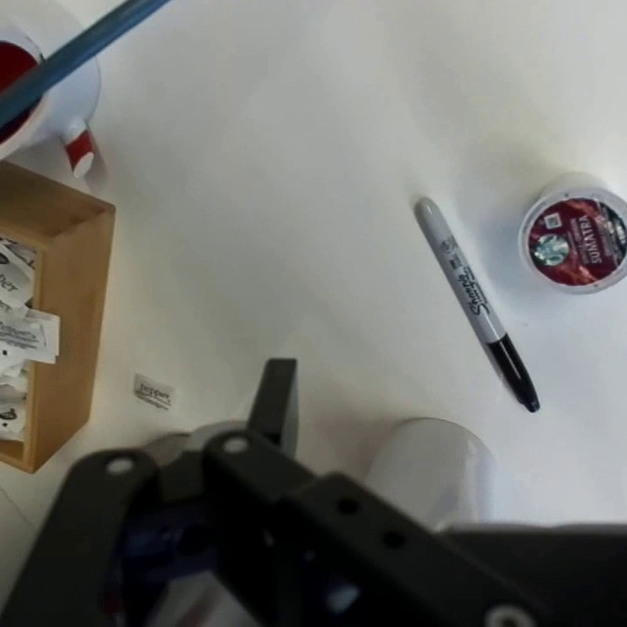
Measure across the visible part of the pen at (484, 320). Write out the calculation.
True size ≈ 13.5 cm
Edges: (419, 200), (534, 412)
Apparent size = √((534 - 419)² + (412 - 200)²) = 241 px
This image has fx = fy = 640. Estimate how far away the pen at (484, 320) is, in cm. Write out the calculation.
Distance = focal length · true size / apparent size = 640 · 13.5 / 241 = 35.9 cm
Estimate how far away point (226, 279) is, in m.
0.39
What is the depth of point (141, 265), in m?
0.40
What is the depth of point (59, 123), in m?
0.33
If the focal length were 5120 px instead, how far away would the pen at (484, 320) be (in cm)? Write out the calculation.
Distance = focal length · true size / apparent size = 5120 · 13.5 / 241 = 286.8 cm
